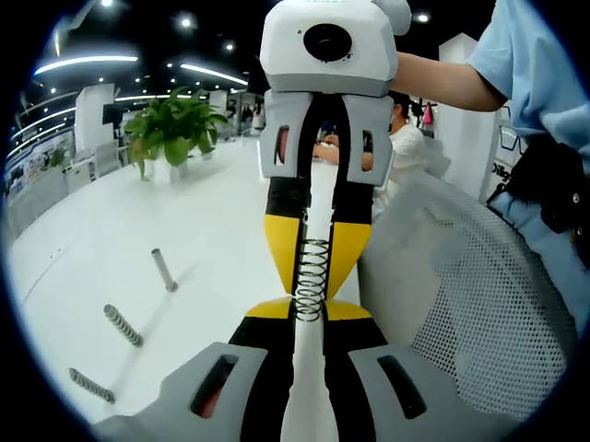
1. What's the z-distance of the surface at (321, 350) from the camera? Reply in plain English.
I'd estimate 155 mm.
2. Give the depth of the surface at (204, 250) relative to the camera. Reply in plain English.
It's 270 mm away.
3. Am I right that the surface at (410, 310) is closer to the camera than the surface at (317, 367), or not?
No
4. How far is the surface at (350, 71) from where the picture was taken? Reply in plain English.
Somewhere near 82 mm.
5. Is the surface at (418, 325) nearer the camera than the surface at (343, 279), or is it the reverse? Reply in plain English.
Closer: the surface at (343, 279)
